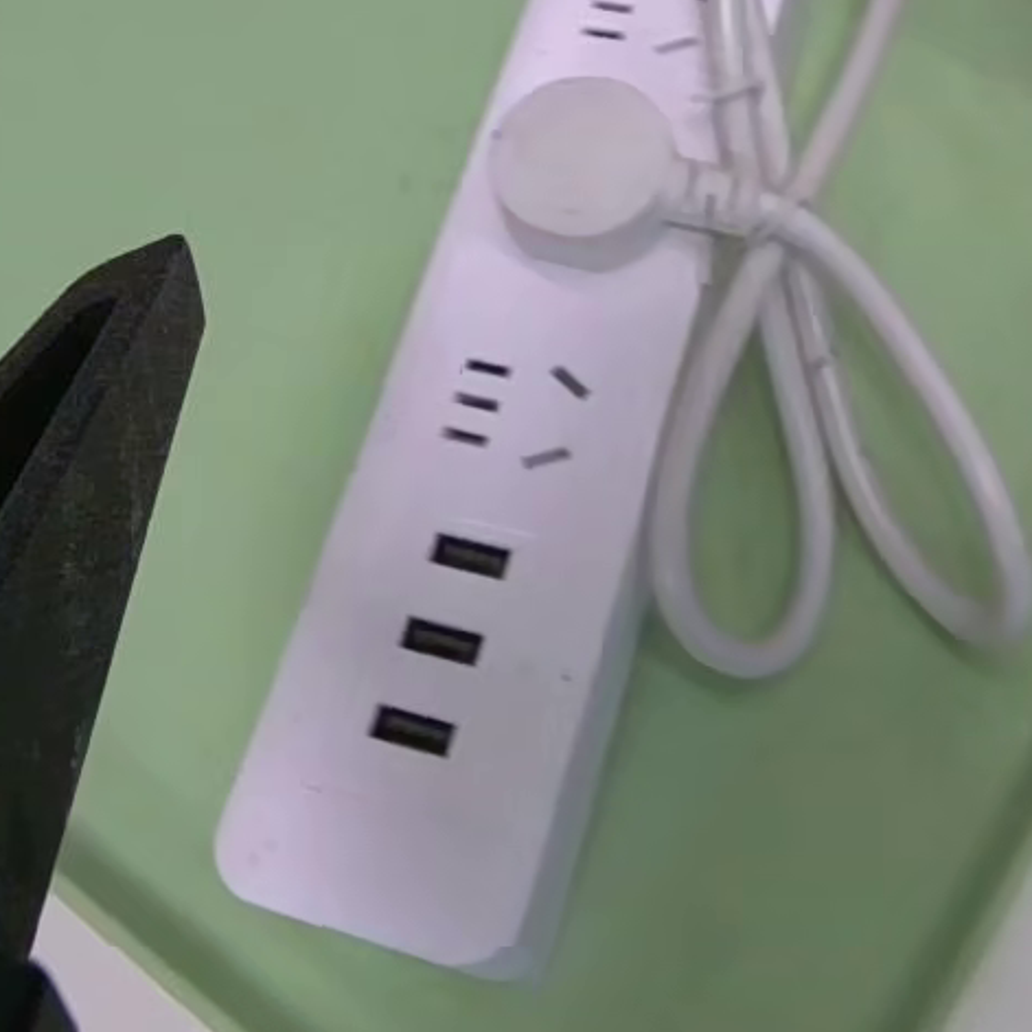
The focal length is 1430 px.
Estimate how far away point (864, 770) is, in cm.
23.3
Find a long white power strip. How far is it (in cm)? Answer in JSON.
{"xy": [421, 767], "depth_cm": 21.0}
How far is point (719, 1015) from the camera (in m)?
0.219
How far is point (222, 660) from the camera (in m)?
0.252
